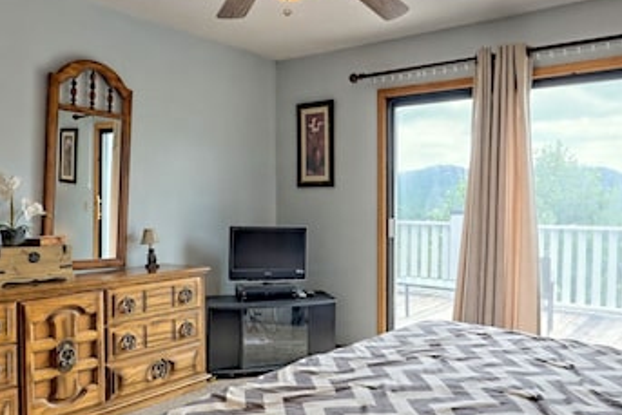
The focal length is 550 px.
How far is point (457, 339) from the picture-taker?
88.2 inches

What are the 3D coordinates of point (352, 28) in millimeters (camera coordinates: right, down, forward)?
(315, -1267, 3876)

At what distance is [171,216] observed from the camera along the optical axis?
415 centimetres

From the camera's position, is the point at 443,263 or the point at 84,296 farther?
the point at 443,263

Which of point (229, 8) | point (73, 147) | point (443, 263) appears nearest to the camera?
point (229, 8)

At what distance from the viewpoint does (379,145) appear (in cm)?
416

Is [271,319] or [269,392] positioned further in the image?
[271,319]

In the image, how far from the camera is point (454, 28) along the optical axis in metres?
3.72

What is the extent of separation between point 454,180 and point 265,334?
1795mm

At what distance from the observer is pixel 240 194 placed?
4603 mm

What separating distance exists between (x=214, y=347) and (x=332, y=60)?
2376mm

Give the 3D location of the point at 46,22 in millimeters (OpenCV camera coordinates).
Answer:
(-1508, -1076, 3472)

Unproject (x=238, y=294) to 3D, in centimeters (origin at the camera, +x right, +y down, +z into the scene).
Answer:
(-50, 64, 411)

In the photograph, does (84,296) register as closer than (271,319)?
Yes

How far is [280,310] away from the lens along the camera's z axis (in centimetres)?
406

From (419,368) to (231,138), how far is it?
3.03 m

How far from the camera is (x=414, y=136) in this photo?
4.15m

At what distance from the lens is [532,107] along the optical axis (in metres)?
3.42

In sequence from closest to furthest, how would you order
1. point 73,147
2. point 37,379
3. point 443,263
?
point 37,379, point 73,147, point 443,263

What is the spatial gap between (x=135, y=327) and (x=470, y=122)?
2.54 metres

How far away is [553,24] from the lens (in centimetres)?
324

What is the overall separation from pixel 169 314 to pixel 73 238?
743 mm

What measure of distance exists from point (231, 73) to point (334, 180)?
1.18m
